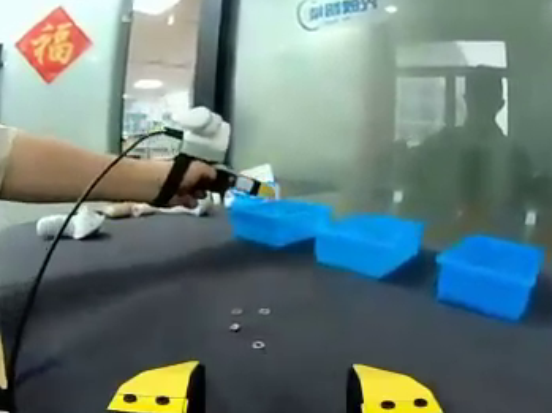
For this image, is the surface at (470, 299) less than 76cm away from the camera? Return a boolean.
true
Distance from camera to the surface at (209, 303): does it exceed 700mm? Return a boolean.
false
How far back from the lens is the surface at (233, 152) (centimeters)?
That's 105.3cm.
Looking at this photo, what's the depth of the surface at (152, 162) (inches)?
Close to 17.6in.
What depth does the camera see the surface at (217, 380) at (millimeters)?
The surface at (217, 380) sits about 214mm away.
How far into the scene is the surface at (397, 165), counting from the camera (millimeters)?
686mm from the camera.
